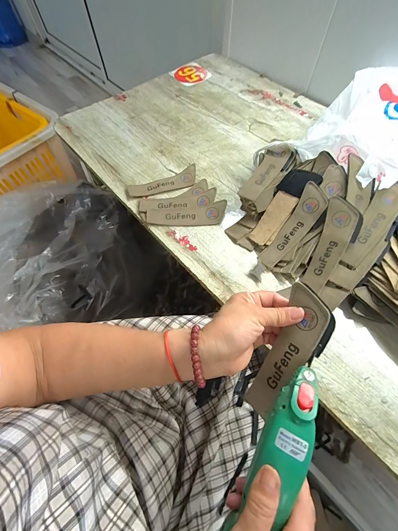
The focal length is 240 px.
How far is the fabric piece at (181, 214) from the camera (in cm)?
47.0
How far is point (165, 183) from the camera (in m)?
0.51
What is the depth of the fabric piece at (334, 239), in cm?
37.7
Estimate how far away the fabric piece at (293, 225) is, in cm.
40.8
